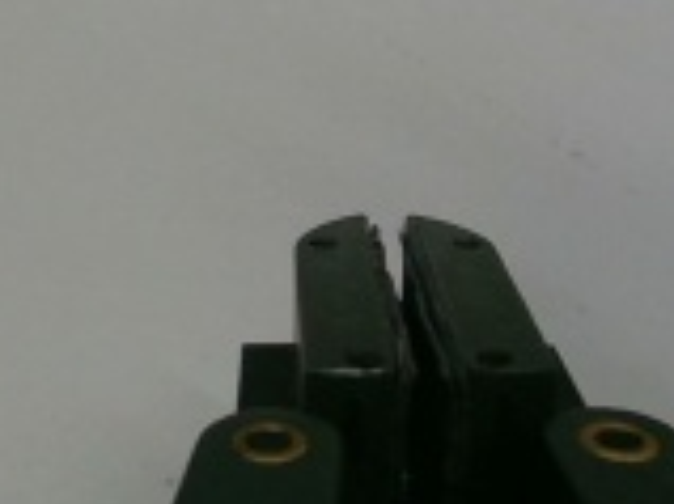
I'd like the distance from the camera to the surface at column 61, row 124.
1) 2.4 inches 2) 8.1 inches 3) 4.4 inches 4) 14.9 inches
2) 8.1 inches
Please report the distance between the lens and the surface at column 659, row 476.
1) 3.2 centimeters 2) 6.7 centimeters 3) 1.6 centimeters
2) 6.7 centimeters
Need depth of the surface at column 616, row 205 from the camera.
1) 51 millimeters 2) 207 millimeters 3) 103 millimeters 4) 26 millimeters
2) 207 millimeters
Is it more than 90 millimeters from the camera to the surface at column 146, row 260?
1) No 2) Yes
2) Yes
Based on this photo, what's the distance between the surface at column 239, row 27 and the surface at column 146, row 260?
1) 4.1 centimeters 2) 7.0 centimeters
2) 7.0 centimeters
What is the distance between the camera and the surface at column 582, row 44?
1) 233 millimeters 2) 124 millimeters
1) 233 millimeters
